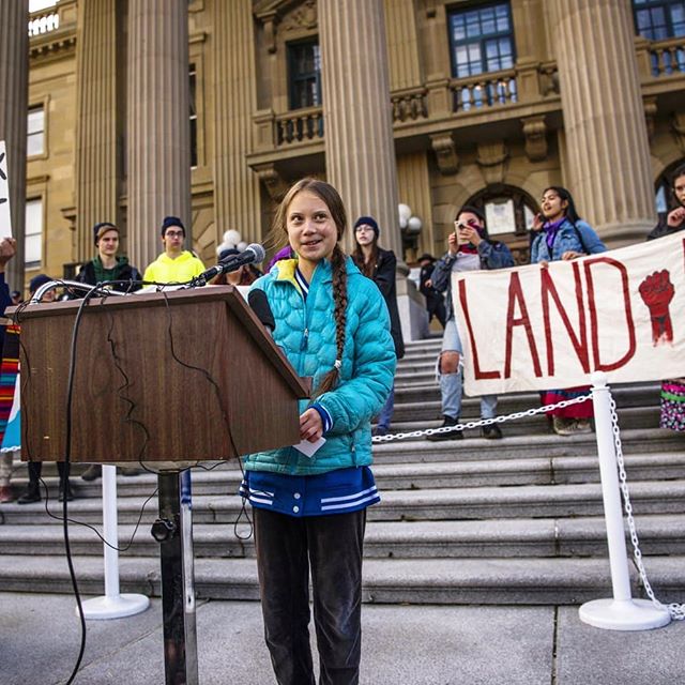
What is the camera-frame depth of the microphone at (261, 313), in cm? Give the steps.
Edges: (256, 288), (271, 334)
Real size parallel to the image plane ~ 15.4 cm
Apparent size = sqrt((271 - 256)**2 + (334 - 288)**2) = 48 px
Focal length ~ 640 px
Depth = focal length * real size / apparent size = 640 * 15.4 / 48 = 205.3 cm
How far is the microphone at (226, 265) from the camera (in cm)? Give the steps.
Edges: (192, 285), (264, 249)
Real size parallel to the image plane ~ 24.7 cm
Apparent size = sqrt((264 - 192)**2 + (285 - 249)**2) = 80 px
Depth = focal length * real size / apparent size = 640 * 24.7 / 80 = 197.6 cm
